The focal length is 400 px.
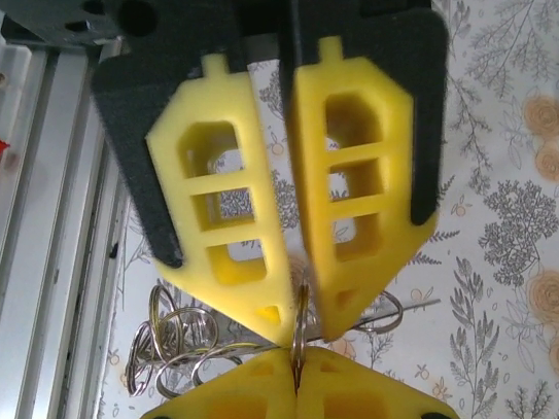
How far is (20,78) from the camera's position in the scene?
0.299 metres

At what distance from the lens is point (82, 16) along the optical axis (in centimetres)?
7.8

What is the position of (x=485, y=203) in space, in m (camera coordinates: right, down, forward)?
(0.156, -0.005, 0.299)

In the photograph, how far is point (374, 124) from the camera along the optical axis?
75 mm

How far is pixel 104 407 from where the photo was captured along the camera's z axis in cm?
24.6

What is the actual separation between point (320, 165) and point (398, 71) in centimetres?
2.1

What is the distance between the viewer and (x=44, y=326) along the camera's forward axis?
0.257 m

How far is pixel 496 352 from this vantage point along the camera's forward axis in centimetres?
27.0

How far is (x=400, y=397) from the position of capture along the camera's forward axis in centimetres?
6.6

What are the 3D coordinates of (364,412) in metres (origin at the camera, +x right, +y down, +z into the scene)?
(0.015, 0.036, 0.071)

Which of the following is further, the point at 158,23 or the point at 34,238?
the point at 34,238

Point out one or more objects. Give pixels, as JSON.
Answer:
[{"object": "keyring", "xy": [197, 353]}]

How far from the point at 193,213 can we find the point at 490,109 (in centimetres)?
32.1

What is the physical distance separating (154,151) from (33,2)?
0.111 ft

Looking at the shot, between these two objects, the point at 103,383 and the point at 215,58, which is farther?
the point at 103,383

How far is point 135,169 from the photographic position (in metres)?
0.071

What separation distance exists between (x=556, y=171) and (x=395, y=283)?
0.539ft

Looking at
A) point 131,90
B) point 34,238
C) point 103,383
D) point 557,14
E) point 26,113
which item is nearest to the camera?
point 131,90
